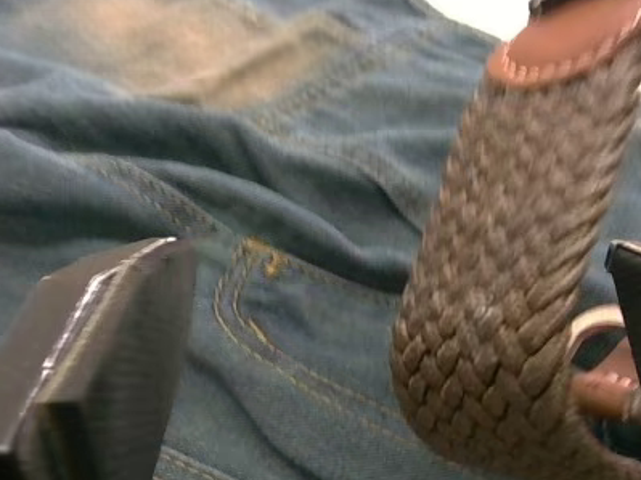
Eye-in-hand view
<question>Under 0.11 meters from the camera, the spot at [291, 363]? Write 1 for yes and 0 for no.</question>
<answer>0</answer>
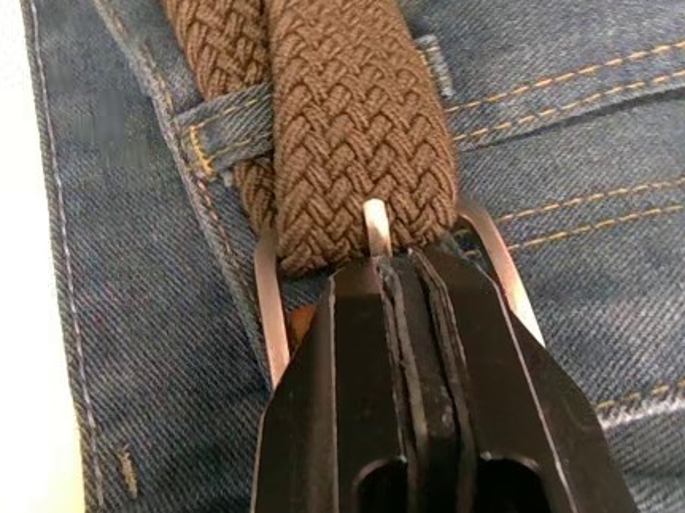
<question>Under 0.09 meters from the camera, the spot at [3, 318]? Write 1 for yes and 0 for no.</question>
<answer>0</answer>
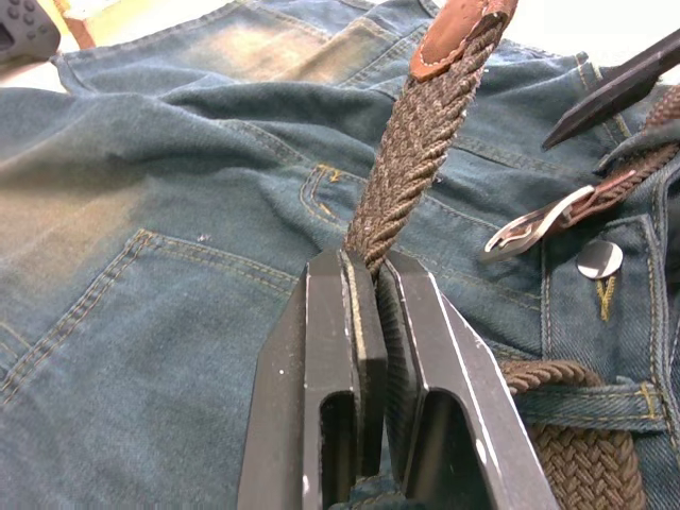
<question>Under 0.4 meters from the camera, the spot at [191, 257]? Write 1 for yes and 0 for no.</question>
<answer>1</answer>
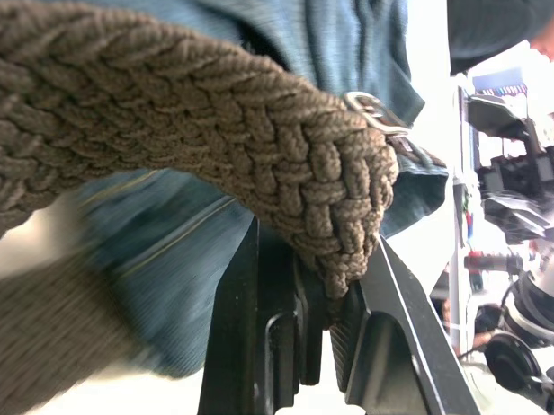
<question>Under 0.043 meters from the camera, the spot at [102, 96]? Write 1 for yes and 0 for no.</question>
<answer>0</answer>
